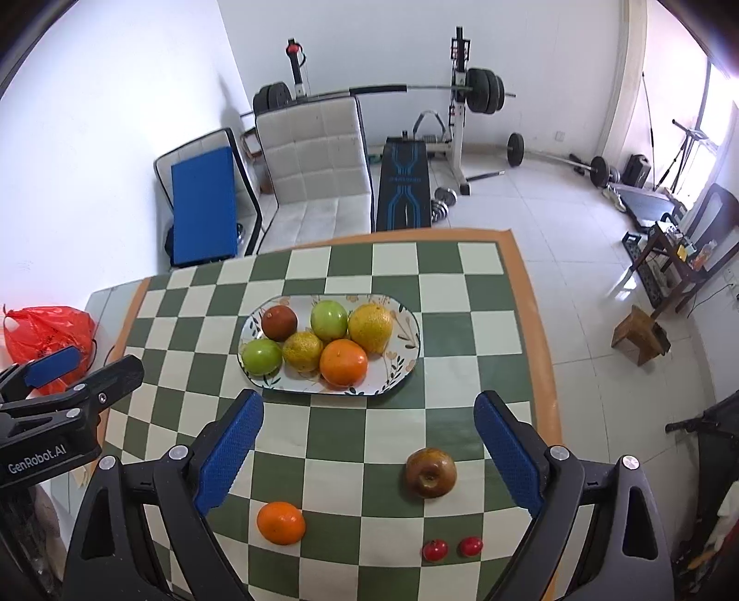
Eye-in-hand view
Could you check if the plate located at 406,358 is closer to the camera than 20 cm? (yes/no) no
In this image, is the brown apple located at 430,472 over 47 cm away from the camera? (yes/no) no
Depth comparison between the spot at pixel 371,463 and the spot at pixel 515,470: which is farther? the spot at pixel 371,463
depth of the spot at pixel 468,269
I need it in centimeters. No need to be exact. 48 cm
